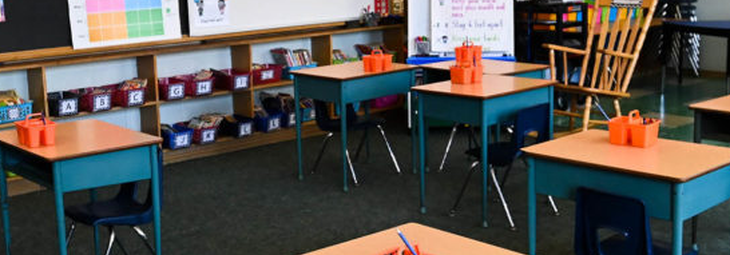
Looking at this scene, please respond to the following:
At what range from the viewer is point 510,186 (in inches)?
245

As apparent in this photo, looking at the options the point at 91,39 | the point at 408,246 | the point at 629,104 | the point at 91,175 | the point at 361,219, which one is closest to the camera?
the point at 408,246

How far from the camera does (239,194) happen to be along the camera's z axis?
6.18 metres

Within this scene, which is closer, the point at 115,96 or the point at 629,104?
the point at 115,96

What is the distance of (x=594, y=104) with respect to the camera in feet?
26.5

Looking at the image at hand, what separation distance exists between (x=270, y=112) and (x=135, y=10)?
1.44 meters

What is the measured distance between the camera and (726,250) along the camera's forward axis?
16.0ft

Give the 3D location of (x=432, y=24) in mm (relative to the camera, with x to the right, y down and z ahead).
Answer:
(572, -873, 8065)

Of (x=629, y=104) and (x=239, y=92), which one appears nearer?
(x=239, y=92)

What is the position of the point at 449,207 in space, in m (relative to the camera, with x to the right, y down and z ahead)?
(0.51, 0.48, 5.79)

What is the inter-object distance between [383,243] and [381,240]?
0.10 feet

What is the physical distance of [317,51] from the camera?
820 cm

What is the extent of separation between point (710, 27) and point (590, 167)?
19.6ft

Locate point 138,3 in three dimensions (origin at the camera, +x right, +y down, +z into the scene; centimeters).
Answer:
(-166, -91, 691)

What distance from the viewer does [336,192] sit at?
618 centimetres

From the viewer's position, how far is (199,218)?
563 centimetres

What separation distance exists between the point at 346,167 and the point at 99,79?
198 cm

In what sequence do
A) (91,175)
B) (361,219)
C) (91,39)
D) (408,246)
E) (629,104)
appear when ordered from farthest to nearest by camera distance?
(629,104) > (91,39) > (361,219) > (91,175) > (408,246)

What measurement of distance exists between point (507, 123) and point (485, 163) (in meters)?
0.37

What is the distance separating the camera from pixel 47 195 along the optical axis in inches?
244

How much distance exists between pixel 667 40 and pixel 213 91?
17.3ft

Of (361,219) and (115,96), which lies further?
(115,96)

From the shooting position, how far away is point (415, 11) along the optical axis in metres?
8.12
